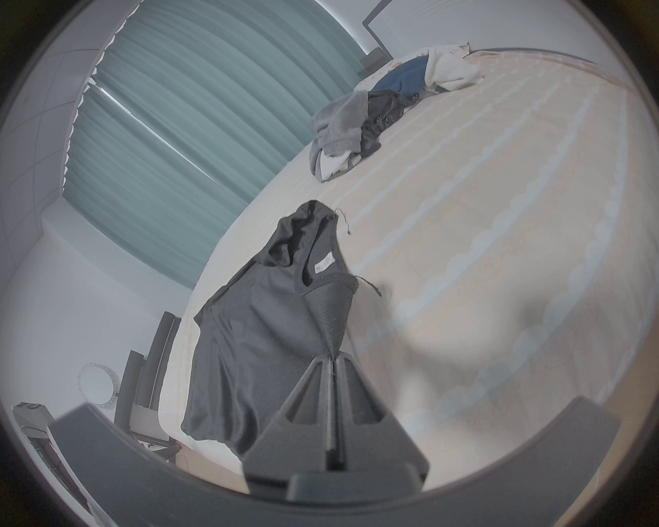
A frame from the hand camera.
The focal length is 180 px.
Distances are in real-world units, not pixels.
est. distance the point at (450,341) to the point at (308,221) ... 28.3 centimeters
foreground pick, the point at (450,341) vs the point at (309,233) ... the point at (450,341)
the point at (357,233) distance to camera ... 23.1 centimeters
lens-to-point at (327,139) distance ... 31.8 centimeters
est. distance the point at (327,139) to the point at (419,170) ... 20.8 centimeters
farther from camera (the point at (419,170) vs the point at (308,221)) ... the point at (308,221)
distance camera to the point at (182,273) ... 201.3 centimeters
